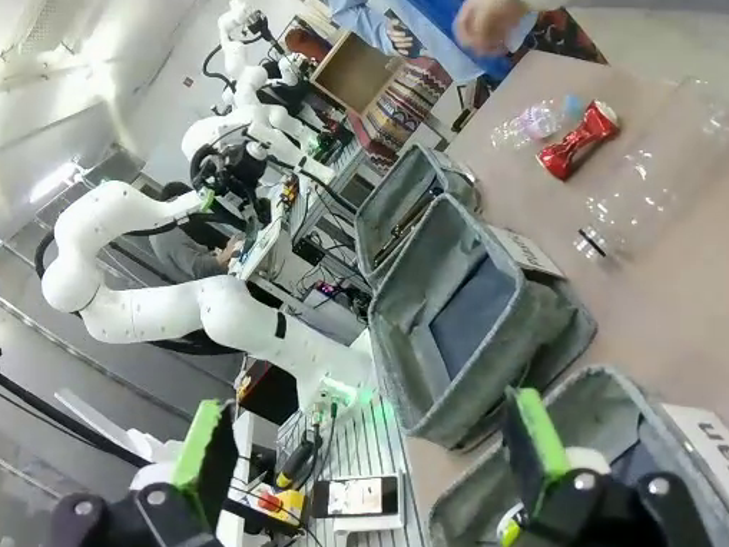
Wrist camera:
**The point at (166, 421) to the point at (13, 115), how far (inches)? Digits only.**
104.2

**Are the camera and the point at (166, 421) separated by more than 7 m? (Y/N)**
N

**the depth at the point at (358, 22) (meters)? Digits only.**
1.363

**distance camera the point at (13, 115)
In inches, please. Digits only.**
101.1

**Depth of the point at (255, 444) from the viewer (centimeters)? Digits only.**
125.4

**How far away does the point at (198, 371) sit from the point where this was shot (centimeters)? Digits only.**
462.8

